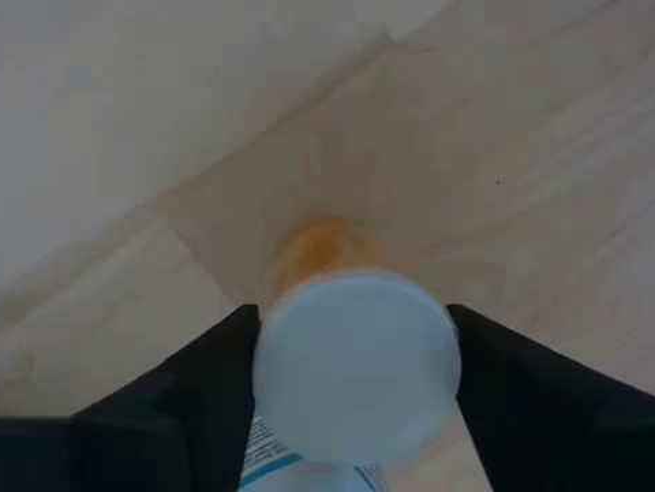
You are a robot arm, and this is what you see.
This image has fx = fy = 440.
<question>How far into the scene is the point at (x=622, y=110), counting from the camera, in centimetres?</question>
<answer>The camera sees the point at (x=622, y=110) at a depth of 14.4 cm.</answer>
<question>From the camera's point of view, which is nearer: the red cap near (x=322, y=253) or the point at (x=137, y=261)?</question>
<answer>I can't find the red cap in this picture.</answer>
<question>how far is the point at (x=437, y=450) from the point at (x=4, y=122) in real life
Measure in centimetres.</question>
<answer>The segment joining the point at (x=4, y=122) and the point at (x=437, y=450) has a length of 18.8 cm.</answer>
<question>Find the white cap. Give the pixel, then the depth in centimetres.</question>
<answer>(x=356, y=362), 8.7 cm</answer>
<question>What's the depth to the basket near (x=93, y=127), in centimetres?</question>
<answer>I'd need a view that shows the basket, and this one doesn't.</answer>
